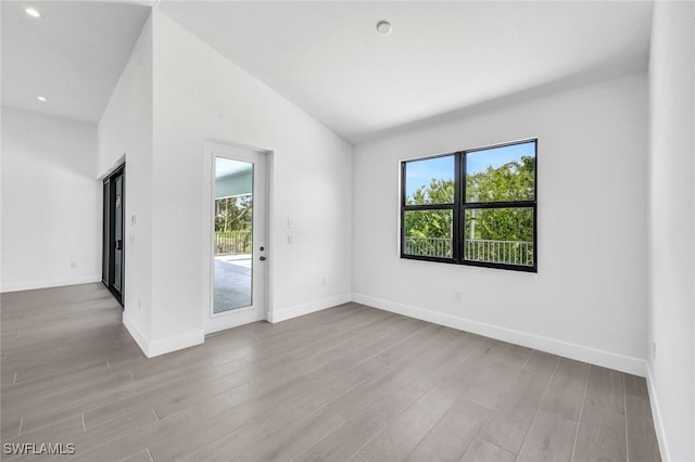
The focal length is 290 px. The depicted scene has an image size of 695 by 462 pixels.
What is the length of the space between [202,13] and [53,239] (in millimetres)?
5509

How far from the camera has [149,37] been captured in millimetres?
2891

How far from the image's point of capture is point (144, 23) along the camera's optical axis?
3041mm

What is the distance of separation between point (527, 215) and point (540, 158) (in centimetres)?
59

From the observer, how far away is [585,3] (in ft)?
6.62

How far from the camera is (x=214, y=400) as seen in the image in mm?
2129

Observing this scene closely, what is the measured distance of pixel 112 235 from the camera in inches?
211

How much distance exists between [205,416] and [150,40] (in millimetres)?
3369

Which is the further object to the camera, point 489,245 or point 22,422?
point 489,245

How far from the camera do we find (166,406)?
6.72 ft

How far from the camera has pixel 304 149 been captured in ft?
13.8

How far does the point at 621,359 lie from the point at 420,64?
325 cm

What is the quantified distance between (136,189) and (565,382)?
4.57 meters

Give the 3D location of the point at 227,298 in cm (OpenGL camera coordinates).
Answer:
(-148, -84, -362)

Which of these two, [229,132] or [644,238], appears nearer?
[644,238]

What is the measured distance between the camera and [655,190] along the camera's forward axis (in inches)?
78.4

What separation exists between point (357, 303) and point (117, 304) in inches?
149

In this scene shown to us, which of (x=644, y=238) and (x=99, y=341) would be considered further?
(x=99, y=341)

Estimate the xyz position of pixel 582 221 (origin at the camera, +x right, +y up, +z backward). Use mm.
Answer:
(2235, 88, -2785)

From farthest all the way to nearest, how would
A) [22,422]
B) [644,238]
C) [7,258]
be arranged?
[7,258] > [644,238] > [22,422]

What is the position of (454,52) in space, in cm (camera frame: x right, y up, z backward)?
(96, 160, -263)

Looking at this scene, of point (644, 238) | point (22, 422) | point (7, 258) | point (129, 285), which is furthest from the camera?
point (7, 258)

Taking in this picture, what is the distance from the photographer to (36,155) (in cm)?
536
